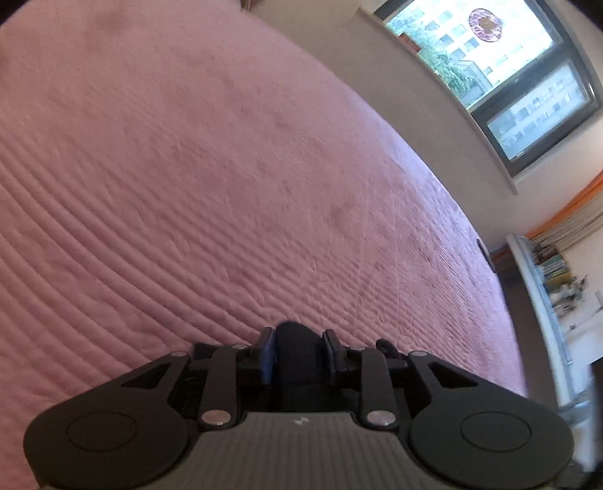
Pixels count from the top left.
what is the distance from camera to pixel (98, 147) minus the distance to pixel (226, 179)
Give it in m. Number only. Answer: -0.07
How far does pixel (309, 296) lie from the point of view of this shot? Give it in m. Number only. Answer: 0.22
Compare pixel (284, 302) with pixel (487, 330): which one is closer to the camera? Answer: pixel (284, 302)
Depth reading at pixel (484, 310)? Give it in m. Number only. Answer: 0.59
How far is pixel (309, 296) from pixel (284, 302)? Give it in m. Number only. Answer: 0.03
